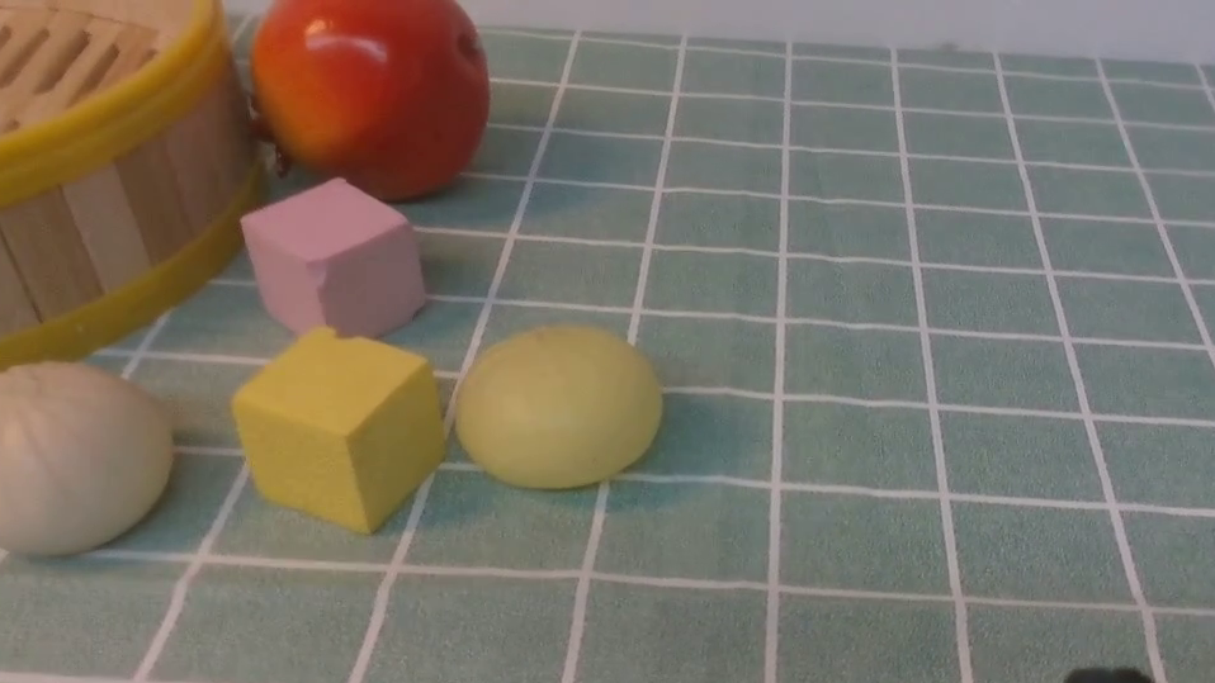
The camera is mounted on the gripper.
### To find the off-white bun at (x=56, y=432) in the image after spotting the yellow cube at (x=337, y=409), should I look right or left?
left

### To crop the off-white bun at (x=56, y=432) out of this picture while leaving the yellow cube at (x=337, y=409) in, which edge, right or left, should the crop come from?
left

